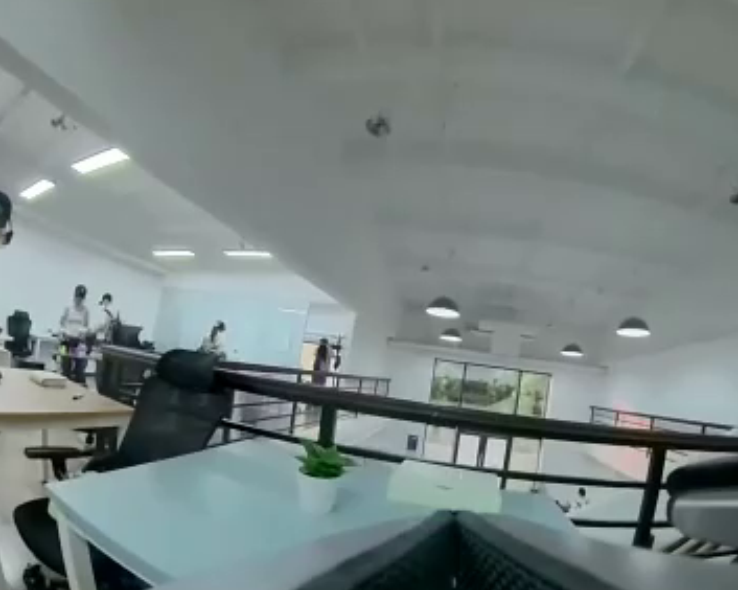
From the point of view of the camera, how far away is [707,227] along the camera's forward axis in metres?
2.635

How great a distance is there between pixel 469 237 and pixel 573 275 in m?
2.063

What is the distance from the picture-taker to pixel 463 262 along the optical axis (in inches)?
220.89

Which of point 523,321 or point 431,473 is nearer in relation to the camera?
point 431,473

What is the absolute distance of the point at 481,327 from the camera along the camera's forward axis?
6.608 metres

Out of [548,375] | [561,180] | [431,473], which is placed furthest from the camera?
[548,375]

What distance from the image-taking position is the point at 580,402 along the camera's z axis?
5.920 meters

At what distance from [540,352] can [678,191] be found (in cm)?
468.2

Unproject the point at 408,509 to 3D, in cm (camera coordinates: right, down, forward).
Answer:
(8.3, 56.0, 70.4)

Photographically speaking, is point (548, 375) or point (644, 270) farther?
point (548, 375)

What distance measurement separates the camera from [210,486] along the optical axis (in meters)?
0.701

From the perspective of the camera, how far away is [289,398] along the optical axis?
1299mm

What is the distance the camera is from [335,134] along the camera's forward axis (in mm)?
3584

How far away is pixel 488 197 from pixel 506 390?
176.40 inches

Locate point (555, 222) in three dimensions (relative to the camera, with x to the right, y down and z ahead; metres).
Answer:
(2.503, -1.099, 3.894)

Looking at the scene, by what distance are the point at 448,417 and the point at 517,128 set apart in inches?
117.62

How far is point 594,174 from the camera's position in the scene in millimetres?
2918

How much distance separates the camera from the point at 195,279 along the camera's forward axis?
6.568 m

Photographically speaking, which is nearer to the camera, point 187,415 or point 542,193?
point 187,415

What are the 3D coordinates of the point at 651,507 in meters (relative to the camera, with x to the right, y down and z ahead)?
(1.094, 0.820, 0.738)

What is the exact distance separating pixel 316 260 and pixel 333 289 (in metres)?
0.719

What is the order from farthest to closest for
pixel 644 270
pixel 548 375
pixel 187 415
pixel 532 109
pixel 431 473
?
pixel 548 375 → pixel 644 270 → pixel 532 109 → pixel 187 415 → pixel 431 473

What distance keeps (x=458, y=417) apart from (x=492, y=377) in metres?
6.139
